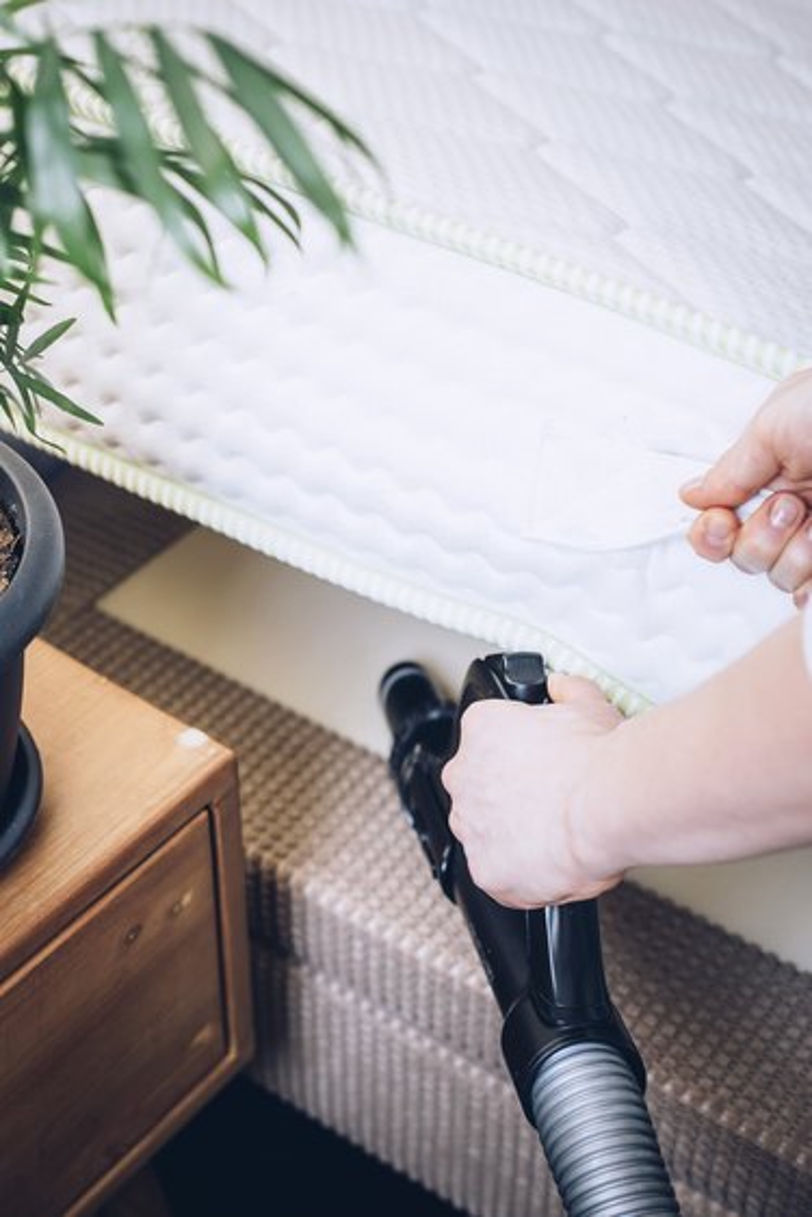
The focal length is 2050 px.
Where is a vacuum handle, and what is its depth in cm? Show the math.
Location: (553, 925)
Endpoints: (501, 657), (579, 1021)
Size in the image = √((579 - 501)² + (1021 - 657)²) = 372 px
Real size ≈ 15.0 cm
Depth = focal length · real size / size in the image = 2050 · 15.0 / 372 = 82.7 cm
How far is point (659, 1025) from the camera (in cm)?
92.4
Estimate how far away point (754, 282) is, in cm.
85.8
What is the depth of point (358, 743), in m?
1.07
